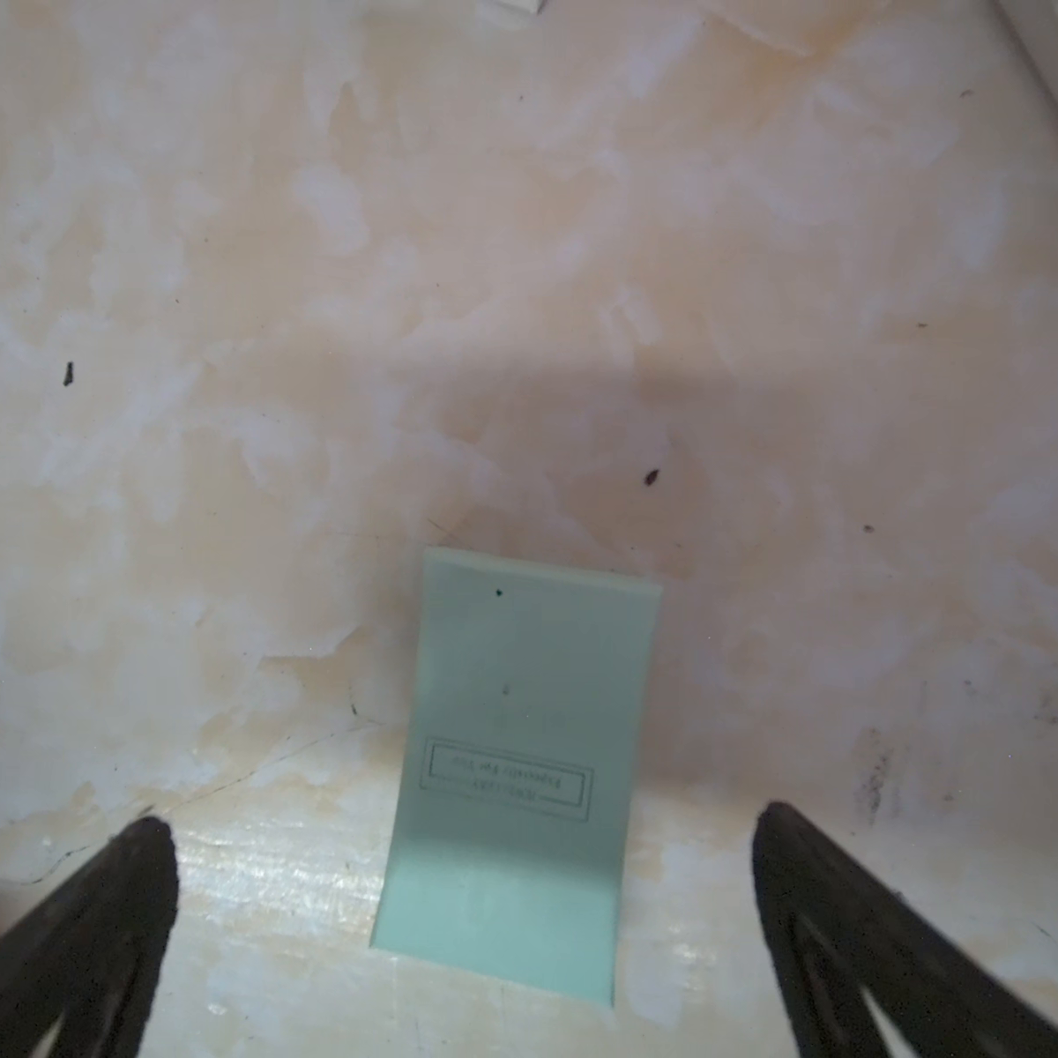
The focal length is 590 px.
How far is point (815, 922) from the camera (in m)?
0.082
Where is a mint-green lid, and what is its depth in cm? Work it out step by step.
Position in the image: (519, 762)
Endpoints: (405, 759), (630, 790)
Size in pixels = √((630 - 405)² + (790 - 759)²) = 227 px
True size ≈ 4.7 cm
Depth = focal length · true size / size in pixels = 590 · 4.7 / 227 = 12.2 cm
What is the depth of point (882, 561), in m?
0.136
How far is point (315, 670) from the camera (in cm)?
14.9
